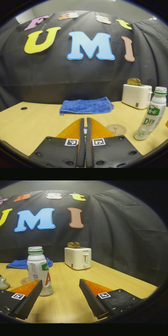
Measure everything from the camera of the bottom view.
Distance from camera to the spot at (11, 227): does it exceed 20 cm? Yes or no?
yes
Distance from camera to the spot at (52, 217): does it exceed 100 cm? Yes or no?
no
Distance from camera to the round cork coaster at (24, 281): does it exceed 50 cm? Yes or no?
no
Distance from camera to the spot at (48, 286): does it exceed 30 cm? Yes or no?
no
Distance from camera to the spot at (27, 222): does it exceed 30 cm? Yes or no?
yes
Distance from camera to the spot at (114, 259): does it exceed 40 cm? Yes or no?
yes
